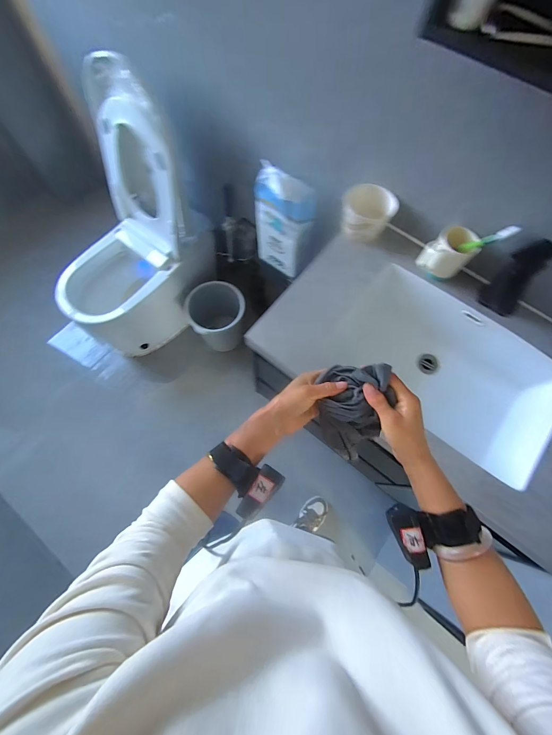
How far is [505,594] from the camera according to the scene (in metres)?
0.327

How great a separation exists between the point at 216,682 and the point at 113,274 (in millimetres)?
1449

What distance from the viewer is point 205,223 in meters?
1.305

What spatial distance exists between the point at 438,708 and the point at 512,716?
0.347 feet

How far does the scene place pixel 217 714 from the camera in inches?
6.75

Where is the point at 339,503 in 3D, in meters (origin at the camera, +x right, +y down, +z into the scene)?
(0.305, 0.649, 1.440)

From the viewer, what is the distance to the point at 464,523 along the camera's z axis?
333mm

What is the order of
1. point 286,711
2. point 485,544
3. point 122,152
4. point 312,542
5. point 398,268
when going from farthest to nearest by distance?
point 122,152
point 398,268
point 312,542
point 485,544
point 286,711

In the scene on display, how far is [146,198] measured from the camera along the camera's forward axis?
1253 millimetres

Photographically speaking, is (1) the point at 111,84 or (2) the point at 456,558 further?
(1) the point at 111,84

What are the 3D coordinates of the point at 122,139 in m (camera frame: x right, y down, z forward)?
(-0.529, -0.787, 1.040)

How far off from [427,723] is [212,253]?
1489mm

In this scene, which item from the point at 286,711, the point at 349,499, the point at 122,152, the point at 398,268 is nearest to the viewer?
the point at 286,711

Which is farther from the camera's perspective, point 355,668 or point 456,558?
point 456,558

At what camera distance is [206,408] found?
1.539 m

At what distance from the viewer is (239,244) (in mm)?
1310

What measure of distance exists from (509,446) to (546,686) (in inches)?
22.67

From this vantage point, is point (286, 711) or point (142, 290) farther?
point (142, 290)

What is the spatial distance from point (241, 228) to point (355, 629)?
1.284 m

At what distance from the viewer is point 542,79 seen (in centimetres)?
38.5

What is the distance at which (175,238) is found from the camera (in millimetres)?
1155

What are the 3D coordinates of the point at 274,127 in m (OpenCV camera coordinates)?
(-0.007, -0.961, 1.206)

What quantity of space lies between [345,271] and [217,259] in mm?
889
